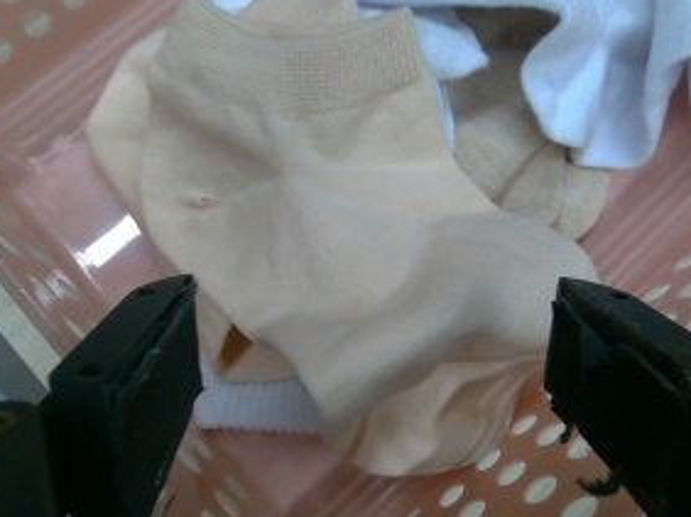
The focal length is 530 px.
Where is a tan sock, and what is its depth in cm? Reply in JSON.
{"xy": [356, 253], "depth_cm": 13.5}
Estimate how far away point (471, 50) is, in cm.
15.2
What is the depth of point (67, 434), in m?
0.067
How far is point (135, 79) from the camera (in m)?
0.174
